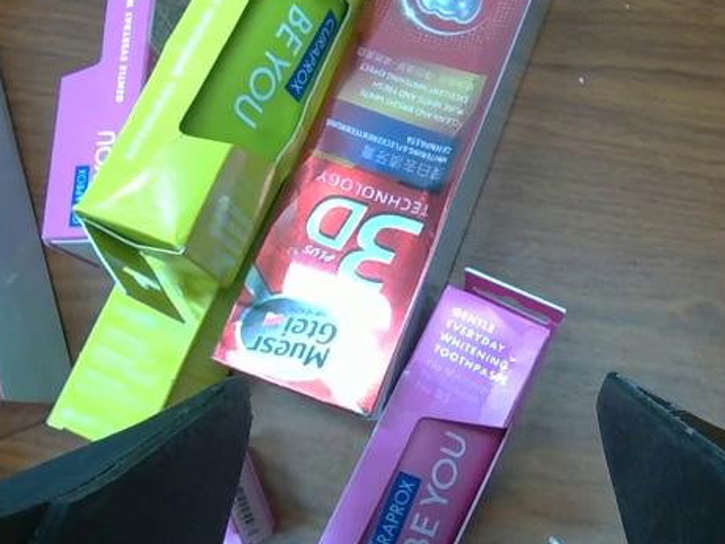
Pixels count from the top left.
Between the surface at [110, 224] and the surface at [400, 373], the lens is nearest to the surface at [110, 224].
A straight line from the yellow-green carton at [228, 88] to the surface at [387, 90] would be 5.3 cm long.
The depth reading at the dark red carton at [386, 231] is 19.9 cm.
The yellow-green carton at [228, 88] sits 18.7 cm from the camera.
